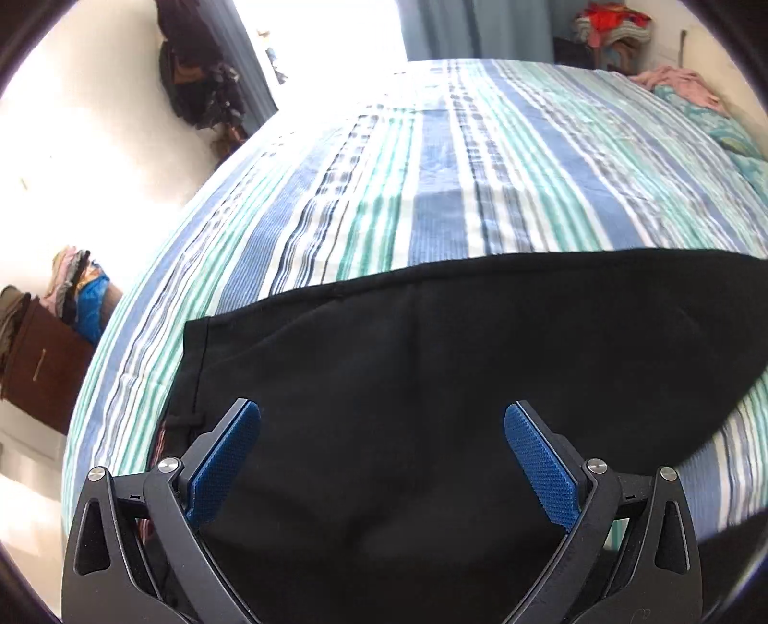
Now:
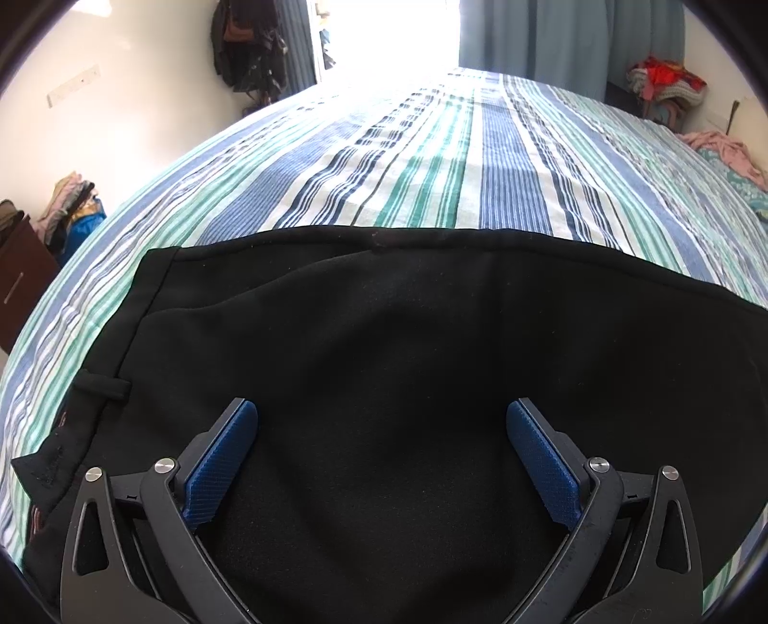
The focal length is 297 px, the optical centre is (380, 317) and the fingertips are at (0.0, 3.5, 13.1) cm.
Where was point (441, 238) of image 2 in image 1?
[377, 282]
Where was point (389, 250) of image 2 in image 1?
[345, 299]
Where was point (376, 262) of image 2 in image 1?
[338, 311]
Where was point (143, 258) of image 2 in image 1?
[184, 329]
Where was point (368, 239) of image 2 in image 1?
[332, 293]
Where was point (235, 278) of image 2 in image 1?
[256, 334]
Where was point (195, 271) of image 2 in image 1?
[226, 332]
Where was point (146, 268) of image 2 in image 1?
[190, 336]
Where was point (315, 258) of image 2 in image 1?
[302, 310]
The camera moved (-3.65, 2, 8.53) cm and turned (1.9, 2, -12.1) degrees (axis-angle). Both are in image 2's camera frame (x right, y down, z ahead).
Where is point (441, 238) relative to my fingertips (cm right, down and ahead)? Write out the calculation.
In image 1: (377, 282)
Lens distortion: small
Corrected for the turn = (377, 282) rotated by (-1.9, -2, 12.1) degrees = (373, 291)
Shift in x = 373 - 441 = -68 px
Pixels from centre = 373 - 380 = -7 px
Depth = (focal length × move right - pixels from centre × move ahead) / shift = (297 × (-3.65) - (-7) × 8.53) / (-68) = (-1084.05 - (-59.71)) / (-68) = -1024.34 / (-68) = 15.1 cm
Right of the camera ≈ 3.2 cm
Down from the camera ≈ -4.1 cm
Offset = (right, down, depth) - fingertips = (3.2, -4.1, 15.1) - (0.0, 3.5, 13.1) = (3.2, -7.6, 2.0) cm
Between the fingers? no
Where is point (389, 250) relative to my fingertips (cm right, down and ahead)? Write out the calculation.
In image 1: (345, 299)
Lens distortion: small
Corrected for the turn = (345, 299) rotated by (-1.9, -2, 12.1) degrees = (338, 301)
Shift in x = 338 - 389 = -51 px
Pixels from centre = 338 - 380 = -42 px
Depth = (focal length × move right - pixels from centre × move ahead) / shift = (297 × (-3.65) - (-42) × 8.53) / (-51) = (-1084.05 - (-358.26)) / (-51) = -725.79 / (-51) = 14.2 cm
Right of the camera = (x - centre x) × depth / focal length = (389 - 380) × 14.2 / 297 = 0.4 cm
Down from the camera = (y - centre y) × depth / focal length = (250 - 317) × 14.2 / 297 = -3.2 cm
Offset = (right, down, depth) - fingertips = (0.4, -3.2, 14.2) - (0.0, 3.5, 13.1) = (0.4, -6.7, 1.1) cm
Between the fingers? no
